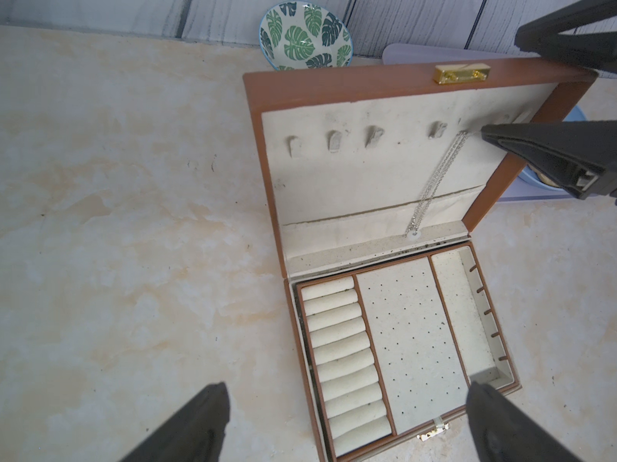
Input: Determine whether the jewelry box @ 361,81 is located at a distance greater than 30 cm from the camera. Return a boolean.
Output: False
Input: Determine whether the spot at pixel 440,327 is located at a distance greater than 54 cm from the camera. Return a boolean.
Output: False
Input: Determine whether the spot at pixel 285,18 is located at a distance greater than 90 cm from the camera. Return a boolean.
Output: False
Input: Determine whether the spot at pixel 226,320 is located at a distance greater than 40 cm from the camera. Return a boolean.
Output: False
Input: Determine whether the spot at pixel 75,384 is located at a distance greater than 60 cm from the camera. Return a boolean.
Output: False
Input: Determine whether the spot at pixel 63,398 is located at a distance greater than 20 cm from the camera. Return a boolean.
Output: True
